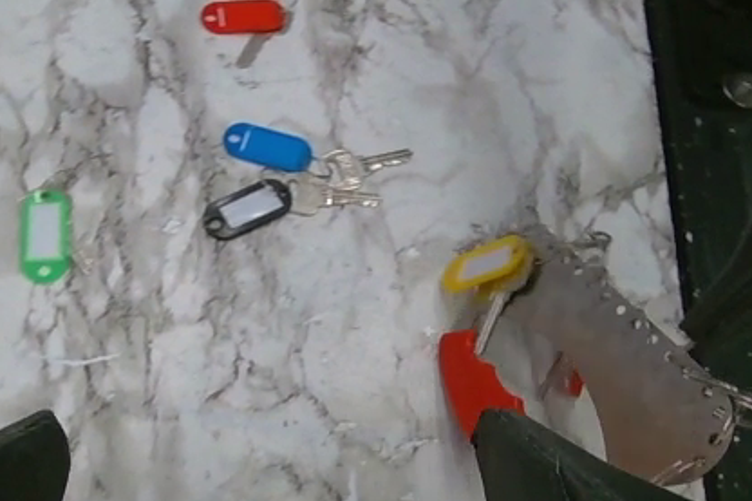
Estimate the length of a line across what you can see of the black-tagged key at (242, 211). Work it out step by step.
Real span ~ 4.8 cm
Edge pixels: (205, 228), (290, 190)
Span in pixels = sqrt((290 - 205)**2 + (228 - 190)**2) = 93 px
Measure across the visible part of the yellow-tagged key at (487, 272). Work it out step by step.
Real span ~ 2.2 cm
Edge pixels: (478, 246), (494, 288)
Span in pixels = sqrt((494 - 478)**2 + (288 - 246)**2) = 45 px
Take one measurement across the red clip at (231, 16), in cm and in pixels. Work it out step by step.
Real span ~ 4.9 cm
Edge pixels: (201, 16), (286, 16)
Span in pixels = 286 - 201 = 85 px
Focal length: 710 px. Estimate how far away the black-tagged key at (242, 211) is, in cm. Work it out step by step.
Distance = focal length * real span / span in pixels = 710 * 4.8 / 93 = 36.6 cm
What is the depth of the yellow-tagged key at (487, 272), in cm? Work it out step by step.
Distance = focal length * real span / span in pixels = 710 * 2.2 / 45 = 34.7 cm
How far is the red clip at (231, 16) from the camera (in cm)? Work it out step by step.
Distance = focal length * real span / span in pixels = 710 * 4.9 / 85 = 40.9 cm
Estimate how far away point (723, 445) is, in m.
0.231
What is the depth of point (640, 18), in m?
0.457
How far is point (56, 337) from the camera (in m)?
0.324
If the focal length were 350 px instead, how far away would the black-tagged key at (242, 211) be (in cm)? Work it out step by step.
Distance = focal length * real span / span in pixels = 350 * 4.8 / 93 = 18.1 cm
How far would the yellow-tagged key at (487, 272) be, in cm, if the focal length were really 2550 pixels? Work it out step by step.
Distance = focal length * real span / span in pixels = 2550 * 2.2 / 45 = 124.7 cm
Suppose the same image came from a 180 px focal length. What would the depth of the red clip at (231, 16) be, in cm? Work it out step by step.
Distance = focal length * real span / span in pixels = 180 * 4.9 / 85 = 10.4 cm
